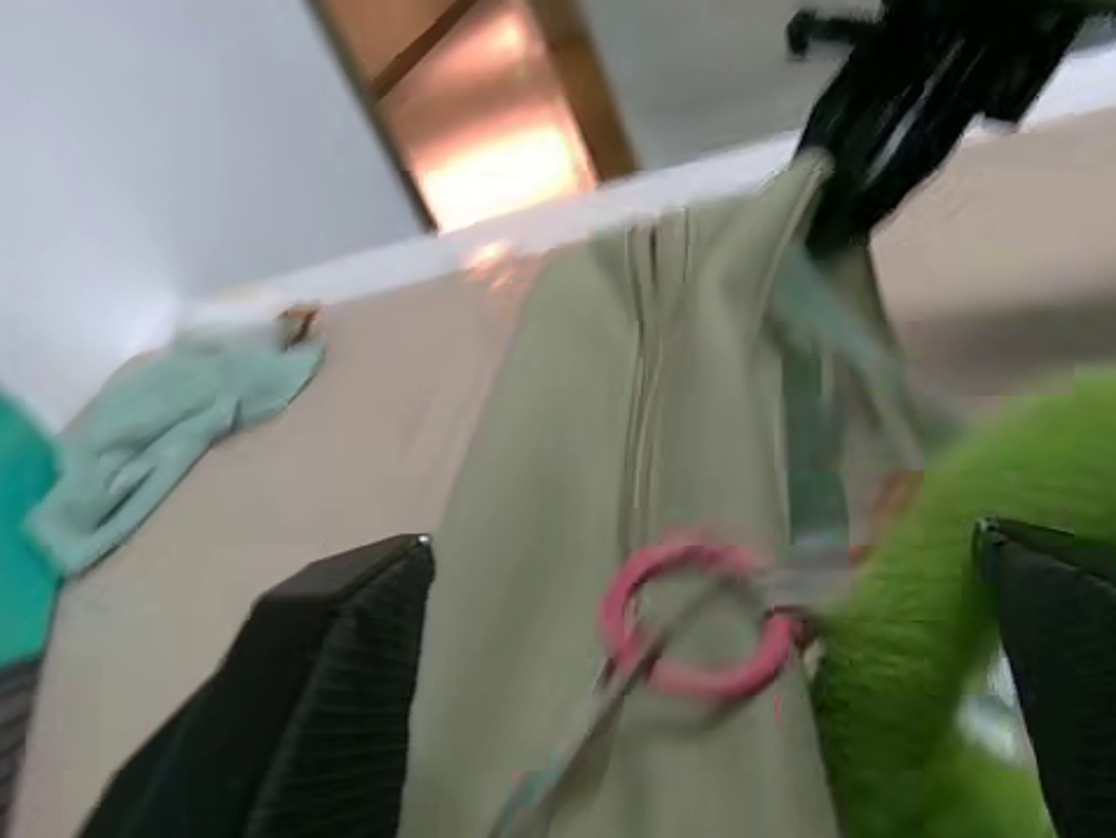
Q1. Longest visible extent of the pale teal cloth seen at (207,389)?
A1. 195 mm

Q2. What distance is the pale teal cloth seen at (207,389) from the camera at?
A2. 590 mm

